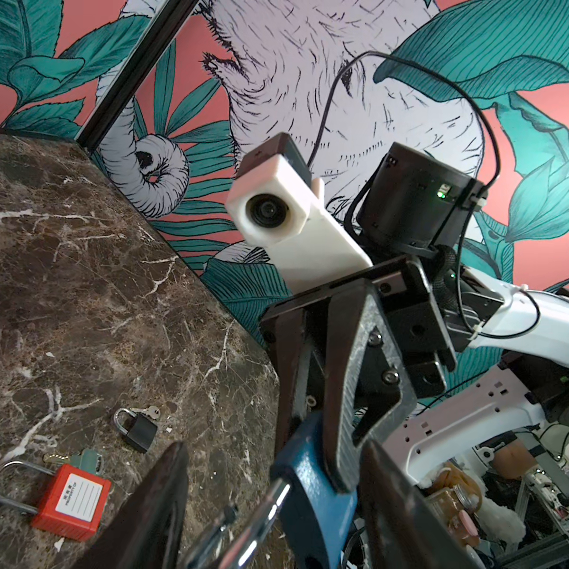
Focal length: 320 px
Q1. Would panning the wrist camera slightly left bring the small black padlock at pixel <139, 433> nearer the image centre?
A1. yes

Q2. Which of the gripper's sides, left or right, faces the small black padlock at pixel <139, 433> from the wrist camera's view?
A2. left

